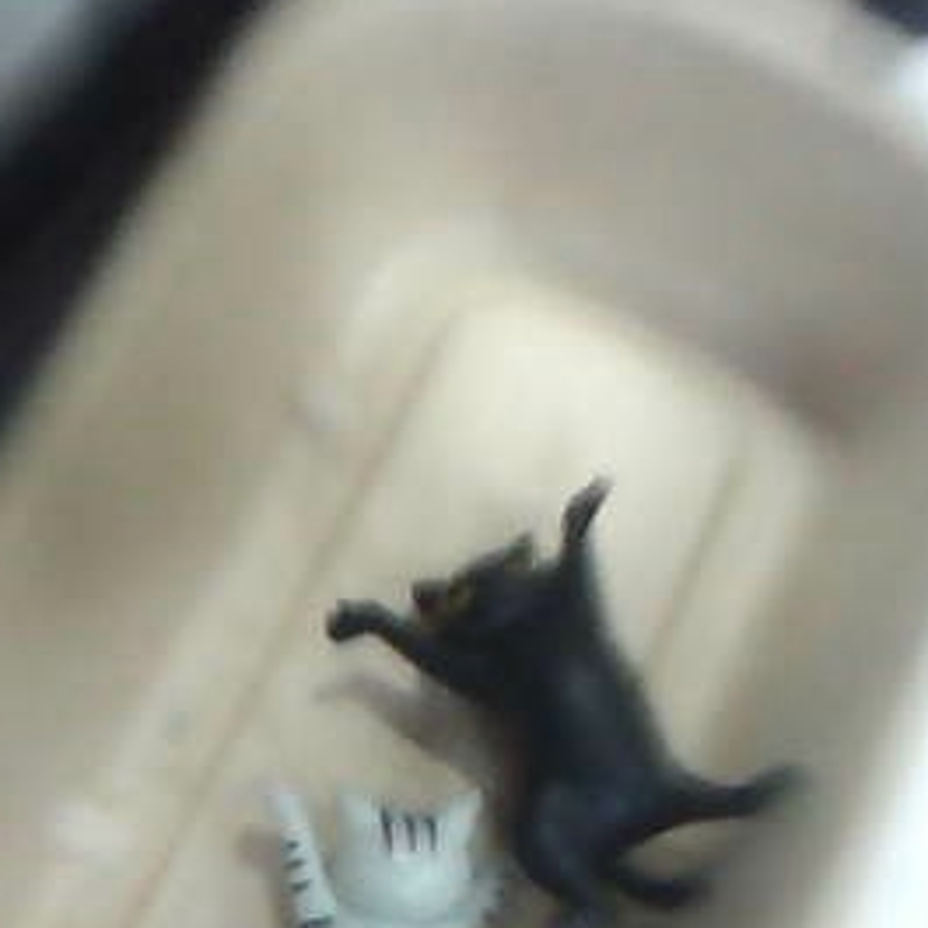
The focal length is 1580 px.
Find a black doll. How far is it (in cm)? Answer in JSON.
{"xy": [506, 632], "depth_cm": 21.2}
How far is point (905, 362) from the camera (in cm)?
21.8
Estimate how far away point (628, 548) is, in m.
0.231
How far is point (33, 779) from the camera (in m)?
0.205
